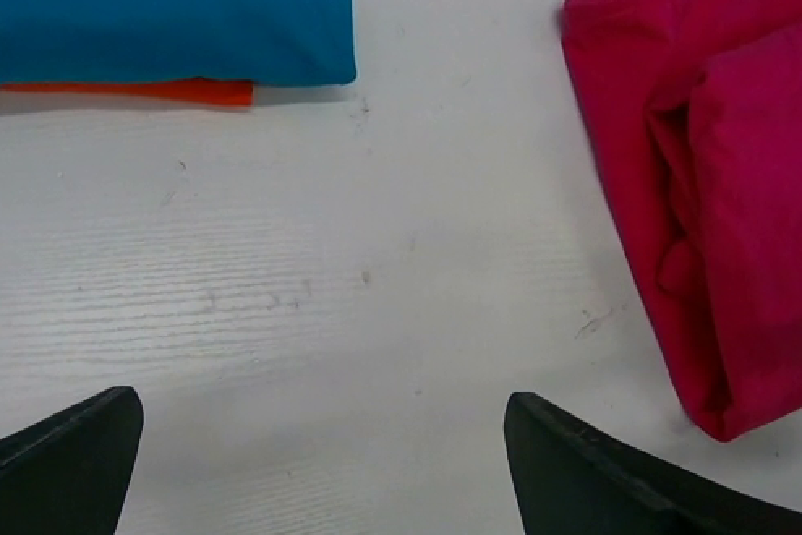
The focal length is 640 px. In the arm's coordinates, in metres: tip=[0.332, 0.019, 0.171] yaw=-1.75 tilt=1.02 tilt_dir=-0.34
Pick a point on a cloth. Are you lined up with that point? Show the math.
Cloth: pixel (725, 94)
Spot straight below the gripper: (247, 403)
Offset right in the picture ≈ 0.209 m
Offset up in the picture ≈ 0.146 m
Picture right, in the arm's axes = (cos(yaw), sin(yaw)) = (cos(-1.75), sin(-1.75)) = (-0.178, -0.984)
Picture up, in the arm's axes = (-sin(yaw), cos(yaw)) = (0.984, -0.178)
Move = offset right × picture right + offset up × picture up = 0.209 × (-0.178, -0.984) + 0.146 × (0.984, -0.178) = (0.106, -0.232) m
Target = tip + move = (0.332, 0.019) + (0.106, -0.232) = (0.438, -0.213) m
Length of the move = √(0.106² + (-0.232)²) = 0.255 m
Lined up (within 0.02 m)? 0.255 ≥ 0.02, so no
